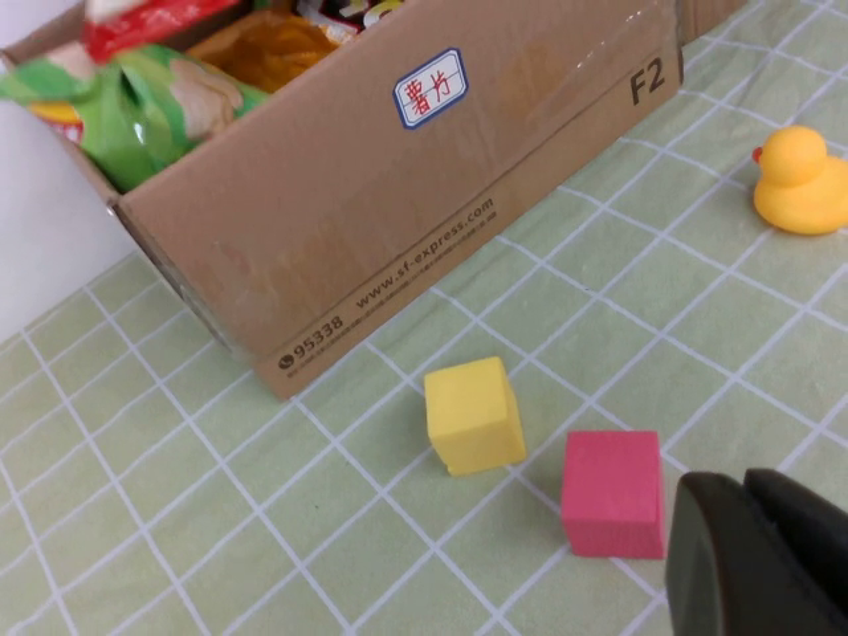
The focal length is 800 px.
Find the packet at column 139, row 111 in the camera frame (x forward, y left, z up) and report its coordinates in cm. (34.8, 12.0, 9.4)
